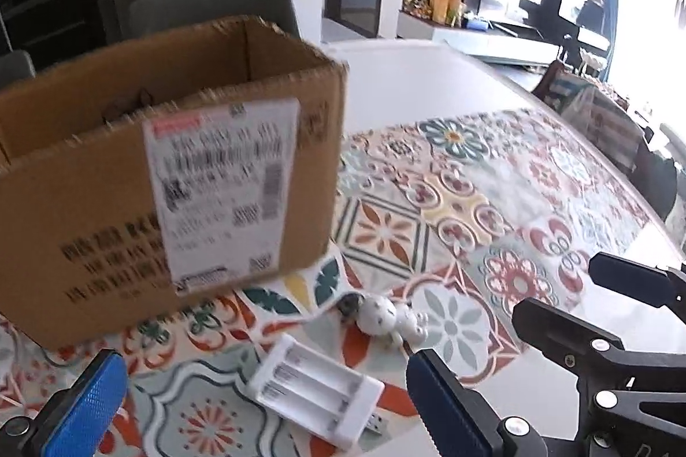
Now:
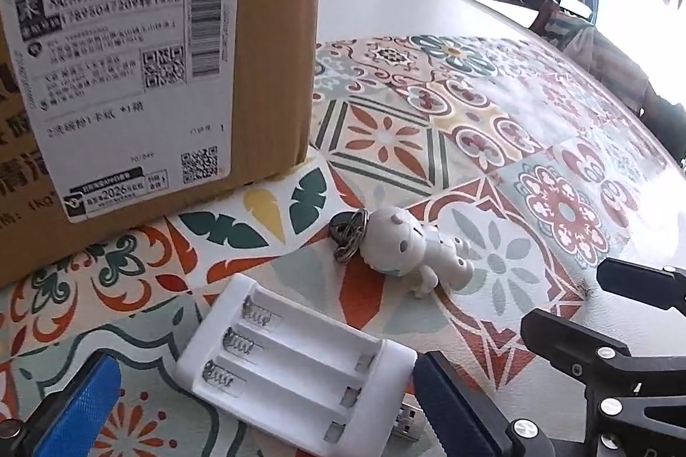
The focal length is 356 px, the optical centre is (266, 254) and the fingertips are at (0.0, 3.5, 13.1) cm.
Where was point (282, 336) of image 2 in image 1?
[307, 370]
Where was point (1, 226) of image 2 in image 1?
[130, 297]
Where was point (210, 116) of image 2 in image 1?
[269, 239]
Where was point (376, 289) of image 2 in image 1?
[365, 344]
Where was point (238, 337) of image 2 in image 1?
[282, 370]
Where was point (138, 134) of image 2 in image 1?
[227, 250]
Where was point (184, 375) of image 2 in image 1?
[251, 391]
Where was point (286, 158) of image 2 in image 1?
[314, 255]
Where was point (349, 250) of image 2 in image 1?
[349, 319]
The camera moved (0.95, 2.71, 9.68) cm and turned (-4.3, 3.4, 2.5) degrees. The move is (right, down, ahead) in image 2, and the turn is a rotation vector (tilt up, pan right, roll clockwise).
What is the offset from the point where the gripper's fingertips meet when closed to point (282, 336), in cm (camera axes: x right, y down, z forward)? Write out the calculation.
In image 1: (307, 370)
Lens distortion: small
Without the rotation = (307, 370) rotated by (4.3, -3.4, -2.5) degrees = (289, 339)
Shift in x = 289 - 282 = 7 px, too small to triangulate
Depth: about 12.9 cm
Right of the camera = (x - centre x) * depth / focal length = (282 - 266) * 12.9 / 356 = 0.6 cm
Down from the camera = (y - centre y) * depth / focal length = (336 - 254) * 12.9 / 356 = 3.0 cm
Offset = (right, down, depth) - fingertips = (0.6, 3.0, 12.9) - (0.0, 3.5, 13.1) = (0.6, -0.5, -0.2) cm
Between the fingers? yes
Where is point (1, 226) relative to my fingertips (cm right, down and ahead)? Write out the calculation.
In image 1: (130, 297)
Lens distortion: too large to triangulate
Depth: about 11.8 cm
Right of the camera: about -11.1 cm
Down from the camera: about -1.1 cm
Offset = (right, down, depth) - fingertips = (-11.1, -1.1, 11.8) - (0.0, 3.5, 13.1) = (-11.1, -4.6, -1.3) cm
Between the fingers? no
